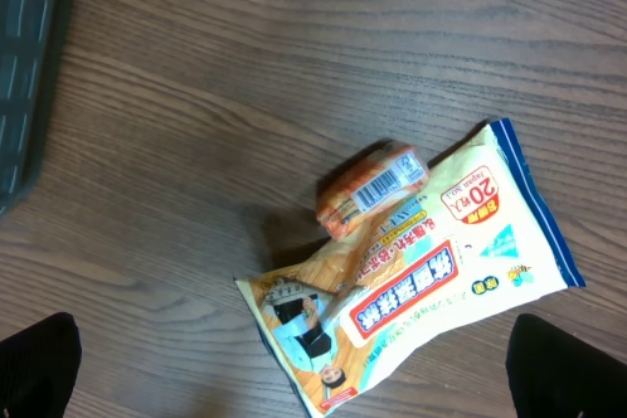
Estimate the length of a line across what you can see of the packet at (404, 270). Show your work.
True size ≈ 21.9 cm
Edges: (263, 341), (542, 201)
Apparent size = √((542 - 263)² + (341 - 201)²) = 312 px
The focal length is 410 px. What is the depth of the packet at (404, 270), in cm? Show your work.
Depth = focal length · true size / apparent size = 410 · 21.9 / 312 = 28.8 cm
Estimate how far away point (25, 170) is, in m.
0.296
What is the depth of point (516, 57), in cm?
28.2
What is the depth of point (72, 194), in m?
0.324
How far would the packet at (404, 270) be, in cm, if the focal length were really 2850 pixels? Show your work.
Depth = focal length · true size / apparent size = 2850 · 21.9 / 312 = 200.0 cm
